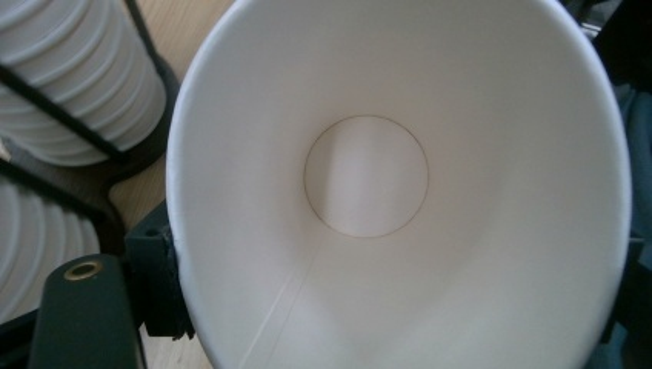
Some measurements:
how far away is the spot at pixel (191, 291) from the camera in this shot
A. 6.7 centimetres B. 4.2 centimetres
A. 6.7 centimetres

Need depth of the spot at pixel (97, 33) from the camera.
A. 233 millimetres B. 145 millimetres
B. 145 millimetres

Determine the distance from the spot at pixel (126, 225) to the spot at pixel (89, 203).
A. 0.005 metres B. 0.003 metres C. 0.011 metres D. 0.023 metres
D. 0.023 metres

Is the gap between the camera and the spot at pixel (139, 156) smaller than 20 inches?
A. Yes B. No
A. Yes

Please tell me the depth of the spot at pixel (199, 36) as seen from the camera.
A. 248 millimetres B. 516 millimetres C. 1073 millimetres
A. 248 millimetres

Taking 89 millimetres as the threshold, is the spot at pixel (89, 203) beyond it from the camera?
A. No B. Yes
B. Yes

